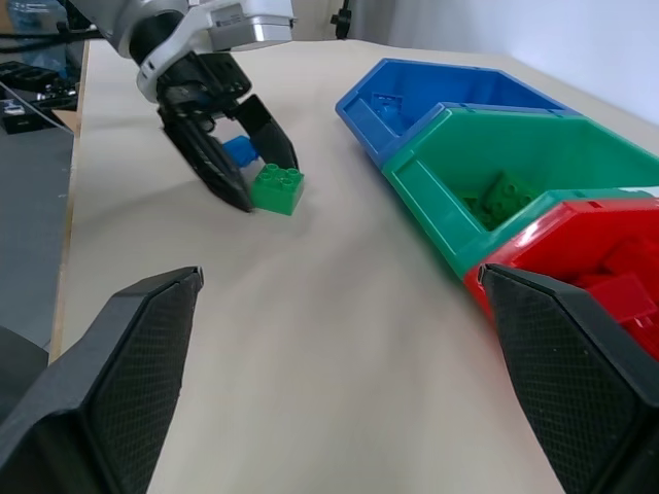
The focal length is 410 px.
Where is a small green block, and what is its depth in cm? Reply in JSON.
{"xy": [278, 187], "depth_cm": 28.3}
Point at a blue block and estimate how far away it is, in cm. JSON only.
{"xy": [241, 149], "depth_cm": 32.4}
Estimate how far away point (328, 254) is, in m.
0.265
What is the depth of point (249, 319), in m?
0.214
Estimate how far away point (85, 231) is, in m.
0.245
